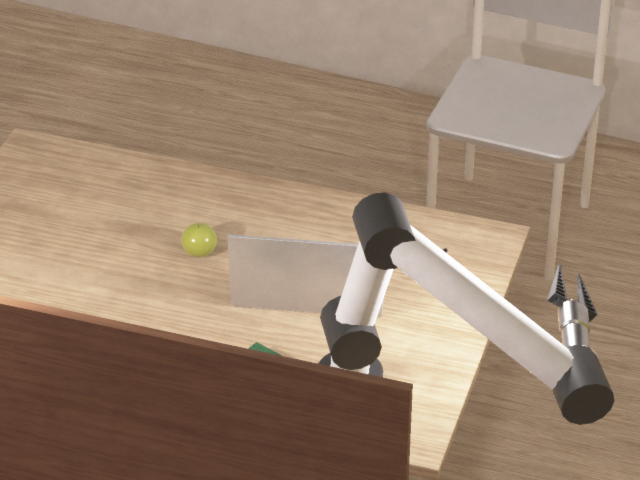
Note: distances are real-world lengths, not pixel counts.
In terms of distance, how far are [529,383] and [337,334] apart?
1647 millimetres

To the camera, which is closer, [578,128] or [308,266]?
[308,266]

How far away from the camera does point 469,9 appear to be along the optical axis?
666.9cm

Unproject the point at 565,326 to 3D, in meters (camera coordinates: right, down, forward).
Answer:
(0.499, 0.176, 4.210)

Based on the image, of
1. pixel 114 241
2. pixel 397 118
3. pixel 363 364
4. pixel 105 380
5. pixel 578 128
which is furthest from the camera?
pixel 397 118

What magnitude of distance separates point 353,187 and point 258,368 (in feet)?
9.224

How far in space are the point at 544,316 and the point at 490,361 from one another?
0.854 feet

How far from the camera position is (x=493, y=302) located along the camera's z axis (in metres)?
4.117

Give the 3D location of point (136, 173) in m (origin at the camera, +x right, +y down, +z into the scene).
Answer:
(-0.444, -0.161, 5.011)

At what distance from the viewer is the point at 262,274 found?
4.543m

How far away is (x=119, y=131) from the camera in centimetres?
675.8

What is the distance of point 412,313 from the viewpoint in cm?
461.0

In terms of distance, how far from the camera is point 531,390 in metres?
5.799

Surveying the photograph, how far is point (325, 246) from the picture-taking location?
4.463 m

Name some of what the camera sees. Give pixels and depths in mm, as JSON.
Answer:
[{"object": "laptop", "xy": [287, 272], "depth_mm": 4530}]

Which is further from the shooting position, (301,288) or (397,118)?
(397,118)

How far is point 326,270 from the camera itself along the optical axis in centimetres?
451.2

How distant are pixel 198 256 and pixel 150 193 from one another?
28.8 cm
